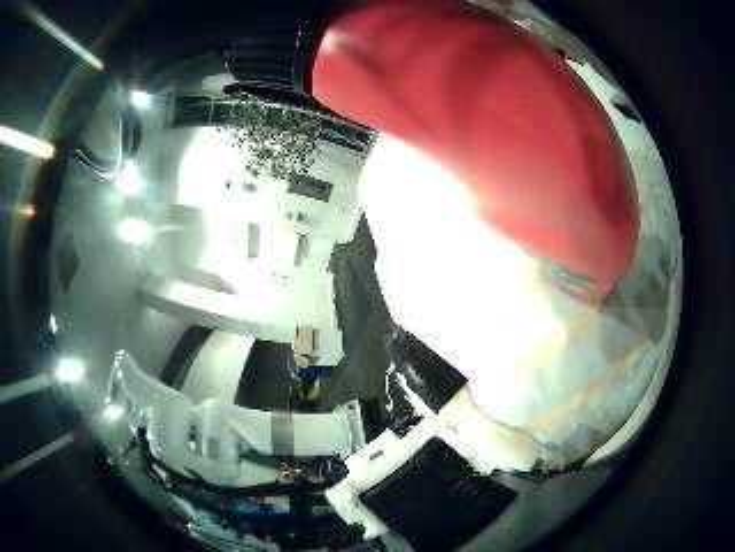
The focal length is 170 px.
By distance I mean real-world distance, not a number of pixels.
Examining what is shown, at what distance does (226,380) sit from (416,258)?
15.658 feet

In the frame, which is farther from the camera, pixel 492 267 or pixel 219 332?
pixel 219 332

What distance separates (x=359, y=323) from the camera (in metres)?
2.268

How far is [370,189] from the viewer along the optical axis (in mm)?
717

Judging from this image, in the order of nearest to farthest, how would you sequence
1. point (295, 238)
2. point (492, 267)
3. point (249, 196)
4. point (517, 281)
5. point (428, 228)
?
point (517, 281)
point (492, 267)
point (428, 228)
point (249, 196)
point (295, 238)

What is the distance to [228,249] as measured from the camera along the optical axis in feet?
10.364

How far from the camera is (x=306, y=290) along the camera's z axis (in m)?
3.674

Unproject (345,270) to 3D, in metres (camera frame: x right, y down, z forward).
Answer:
(-0.409, -0.011, 3.396)

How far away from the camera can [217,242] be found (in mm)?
2974

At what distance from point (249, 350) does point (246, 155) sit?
437.2 centimetres

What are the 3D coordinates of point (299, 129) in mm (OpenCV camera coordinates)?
(-683, -1444, 1386)

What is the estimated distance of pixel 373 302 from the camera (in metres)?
2.018

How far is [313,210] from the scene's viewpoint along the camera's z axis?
2.967m

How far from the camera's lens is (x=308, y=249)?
3.840 m

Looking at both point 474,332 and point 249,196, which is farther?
point 249,196

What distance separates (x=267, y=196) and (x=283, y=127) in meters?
1.594

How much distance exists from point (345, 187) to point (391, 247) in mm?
2765

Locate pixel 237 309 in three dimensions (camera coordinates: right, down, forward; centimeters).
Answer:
(-224.1, 67.2, 254.0)

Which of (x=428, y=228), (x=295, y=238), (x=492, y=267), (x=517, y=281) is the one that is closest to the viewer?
(x=517, y=281)

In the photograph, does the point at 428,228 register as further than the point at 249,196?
No

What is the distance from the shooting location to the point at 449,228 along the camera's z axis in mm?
268

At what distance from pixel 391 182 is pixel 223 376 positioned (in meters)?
4.862

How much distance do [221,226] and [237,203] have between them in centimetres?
71.1
